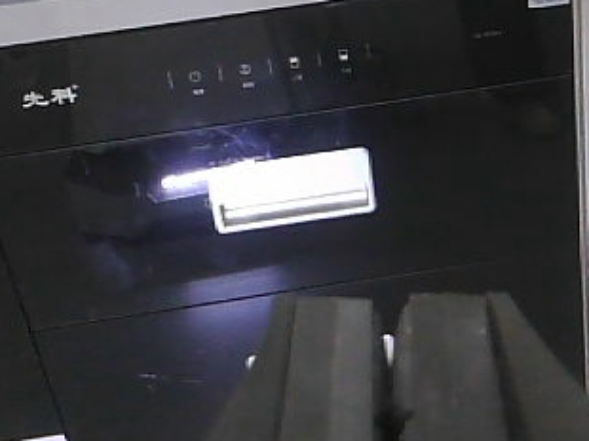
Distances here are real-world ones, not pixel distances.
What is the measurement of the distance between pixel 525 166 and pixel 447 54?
5.92 inches

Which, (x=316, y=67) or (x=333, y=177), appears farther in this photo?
(x=333, y=177)

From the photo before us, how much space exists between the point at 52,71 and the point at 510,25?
0.430 meters

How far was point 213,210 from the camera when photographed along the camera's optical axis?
3.188 ft

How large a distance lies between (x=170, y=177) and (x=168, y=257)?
93 millimetres

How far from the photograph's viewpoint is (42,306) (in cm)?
102.9

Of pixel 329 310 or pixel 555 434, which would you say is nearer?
pixel 555 434

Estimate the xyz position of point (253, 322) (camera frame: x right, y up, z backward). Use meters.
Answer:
(-0.042, -0.108, -1.045)

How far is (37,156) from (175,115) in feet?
0.455

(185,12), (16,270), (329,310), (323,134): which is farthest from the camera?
(16,270)

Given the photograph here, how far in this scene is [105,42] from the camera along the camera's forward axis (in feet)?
2.893

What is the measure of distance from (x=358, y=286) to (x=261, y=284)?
103mm

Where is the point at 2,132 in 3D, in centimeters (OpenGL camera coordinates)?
(-27.4, 8.6, -92.6)

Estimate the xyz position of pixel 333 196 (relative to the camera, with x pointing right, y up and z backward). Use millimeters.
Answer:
(40, 24, -965)

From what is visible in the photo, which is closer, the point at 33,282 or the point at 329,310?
the point at 329,310

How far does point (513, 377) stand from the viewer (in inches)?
3.60

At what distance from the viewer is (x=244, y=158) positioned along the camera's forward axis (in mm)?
942

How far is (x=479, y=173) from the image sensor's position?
951 millimetres

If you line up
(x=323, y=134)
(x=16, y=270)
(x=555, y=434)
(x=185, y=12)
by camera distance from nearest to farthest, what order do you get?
1. (x=555, y=434)
2. (x=185, y=12)
3. (x=323, y=134)
4. (x=16, y=270)

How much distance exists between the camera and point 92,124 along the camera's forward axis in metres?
0.924

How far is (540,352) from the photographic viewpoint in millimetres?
98

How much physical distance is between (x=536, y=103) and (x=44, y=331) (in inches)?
22.14

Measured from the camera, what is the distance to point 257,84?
0.903 metres
